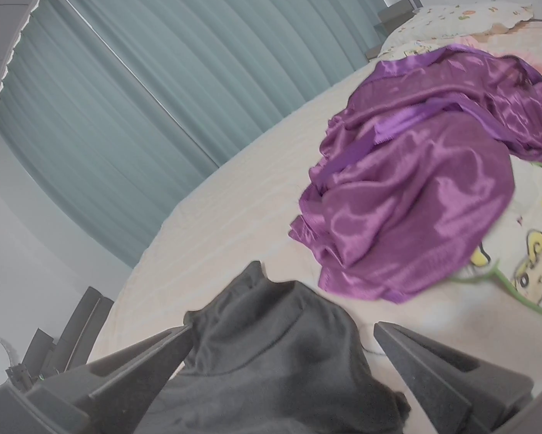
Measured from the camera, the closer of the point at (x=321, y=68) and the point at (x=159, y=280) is the point at (x=159, y=280).
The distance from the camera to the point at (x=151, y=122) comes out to 51 inches.
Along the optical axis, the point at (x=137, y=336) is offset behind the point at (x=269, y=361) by 8 inches.
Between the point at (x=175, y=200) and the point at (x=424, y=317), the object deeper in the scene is the point at (x=175, y=200).
